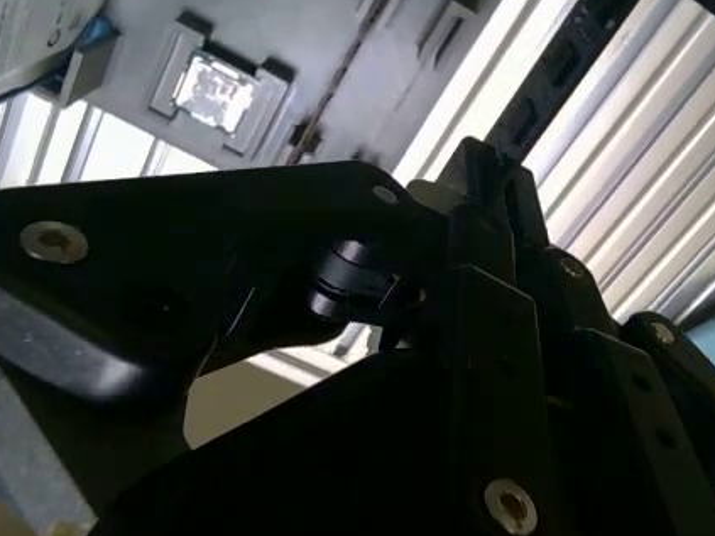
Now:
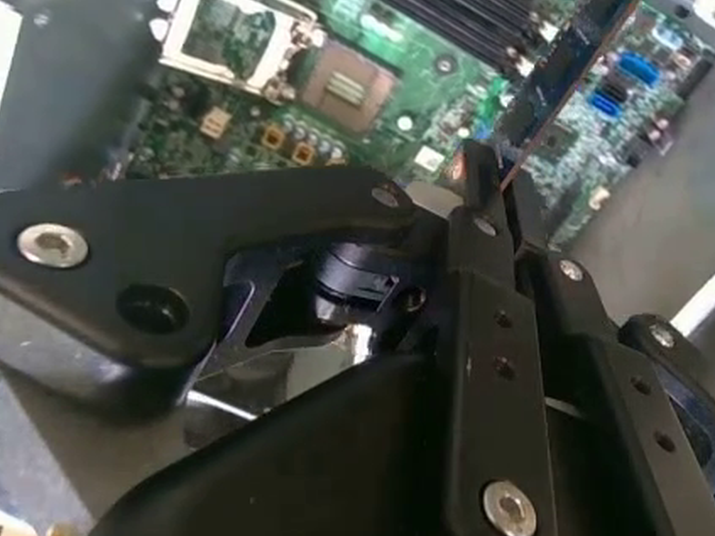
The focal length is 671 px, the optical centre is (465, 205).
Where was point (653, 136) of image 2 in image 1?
out of view
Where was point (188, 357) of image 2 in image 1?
on the gripper
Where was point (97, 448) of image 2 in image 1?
on the gripper
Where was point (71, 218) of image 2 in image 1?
on the gripper
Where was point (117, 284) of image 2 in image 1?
on the gripper
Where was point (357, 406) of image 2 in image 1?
on the gripper
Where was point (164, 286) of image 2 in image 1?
on the gripper
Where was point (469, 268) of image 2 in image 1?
on the gripper
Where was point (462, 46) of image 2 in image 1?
out of view
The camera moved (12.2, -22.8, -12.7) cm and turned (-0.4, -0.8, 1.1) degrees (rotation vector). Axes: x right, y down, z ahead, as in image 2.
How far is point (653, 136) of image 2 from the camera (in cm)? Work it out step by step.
Match in image 1: out of view, so can't triangulate
Depth by eye ≈ 35.7 cm
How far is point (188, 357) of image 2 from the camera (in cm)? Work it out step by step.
Match in image 1: it moves with the camera, so can't triangulate
Depth by eye ≈ 6.7 cm
